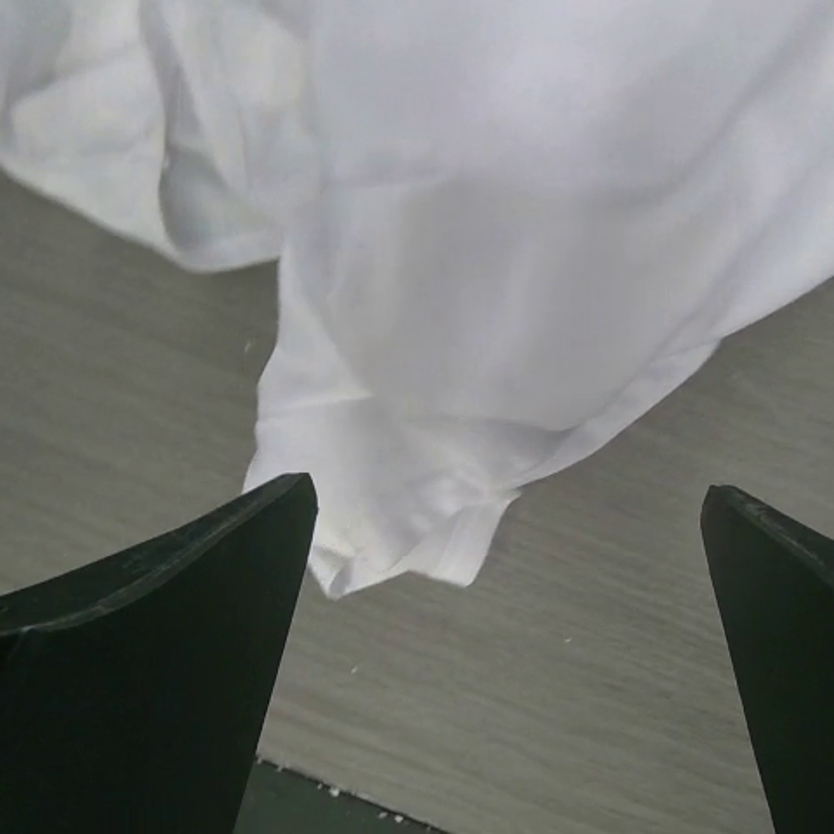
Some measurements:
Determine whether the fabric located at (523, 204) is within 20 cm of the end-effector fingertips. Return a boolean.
true
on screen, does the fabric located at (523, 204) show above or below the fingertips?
above
